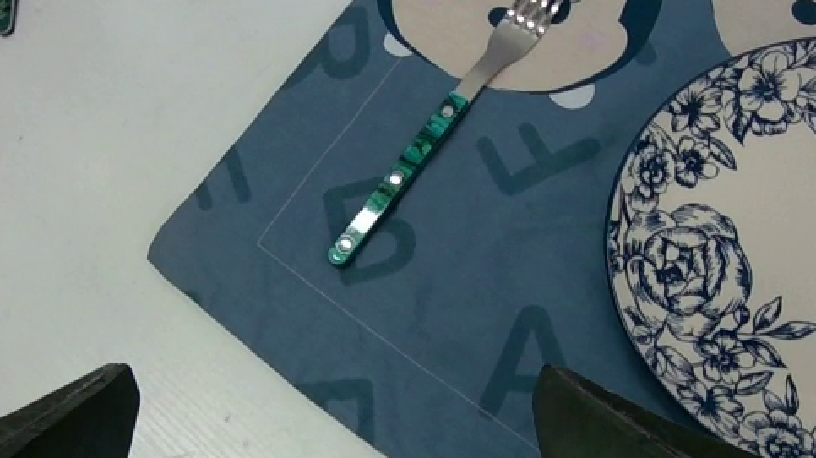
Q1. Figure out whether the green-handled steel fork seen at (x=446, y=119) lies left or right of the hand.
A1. Right.

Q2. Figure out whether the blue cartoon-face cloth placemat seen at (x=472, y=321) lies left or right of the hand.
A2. Right.

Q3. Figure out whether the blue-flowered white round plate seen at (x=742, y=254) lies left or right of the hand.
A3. Right.

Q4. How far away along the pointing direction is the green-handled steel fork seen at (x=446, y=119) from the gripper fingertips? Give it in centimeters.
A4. 22.3 centimeters.

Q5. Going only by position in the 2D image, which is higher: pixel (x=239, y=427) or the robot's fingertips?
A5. The robot's fingertips.

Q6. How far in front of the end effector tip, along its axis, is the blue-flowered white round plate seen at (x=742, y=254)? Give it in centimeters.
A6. 13.9 centimeters.

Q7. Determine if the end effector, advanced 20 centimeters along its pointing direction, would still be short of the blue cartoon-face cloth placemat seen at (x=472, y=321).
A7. No.

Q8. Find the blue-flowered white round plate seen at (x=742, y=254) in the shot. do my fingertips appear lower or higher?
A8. Lower.

